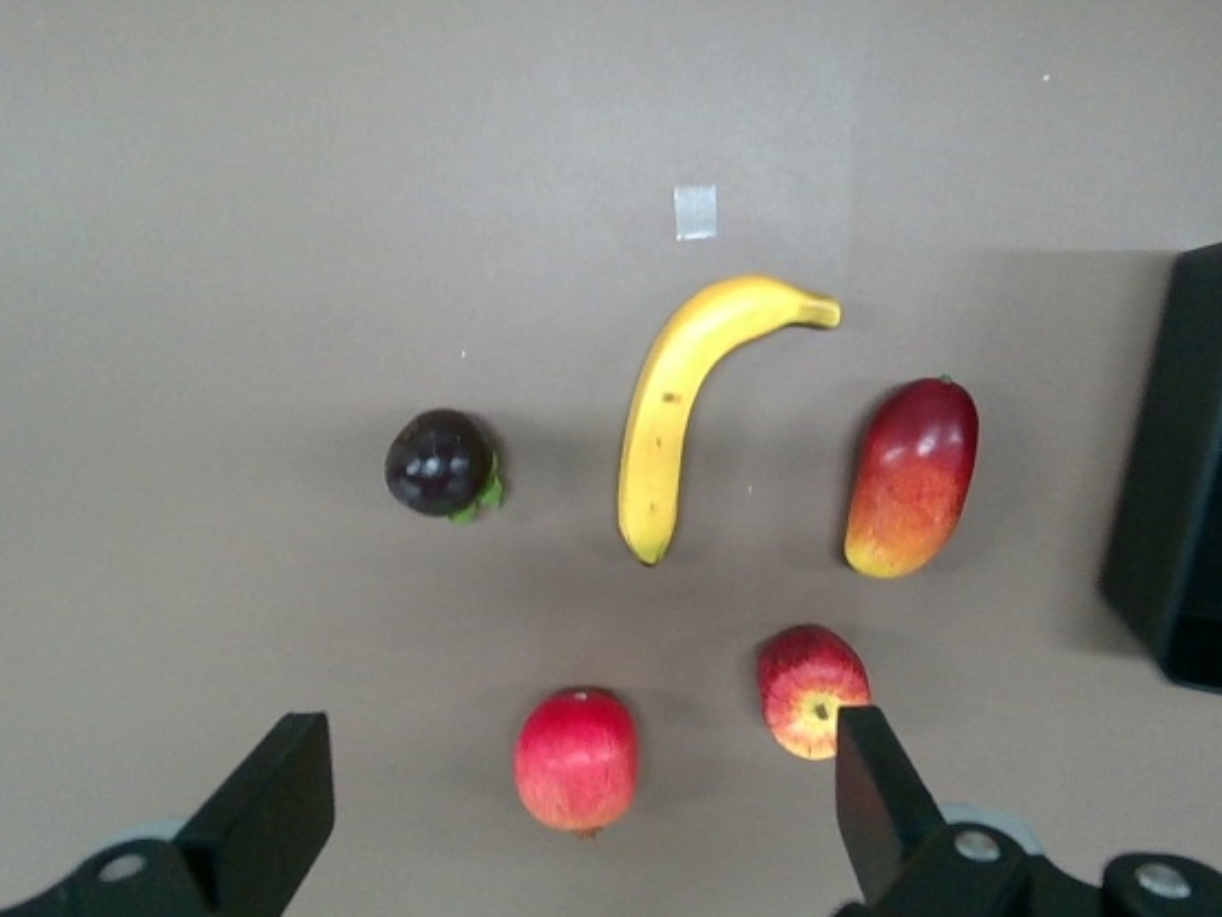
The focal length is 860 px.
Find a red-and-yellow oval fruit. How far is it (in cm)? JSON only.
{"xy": [924, 434], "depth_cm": 46.4}
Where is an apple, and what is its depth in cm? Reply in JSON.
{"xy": [809, 670], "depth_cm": 47.7}
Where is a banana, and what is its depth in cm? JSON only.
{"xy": [732, 312], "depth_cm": 47.8}
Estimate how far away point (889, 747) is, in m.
0.132
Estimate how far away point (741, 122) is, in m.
0.491
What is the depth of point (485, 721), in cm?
55.3
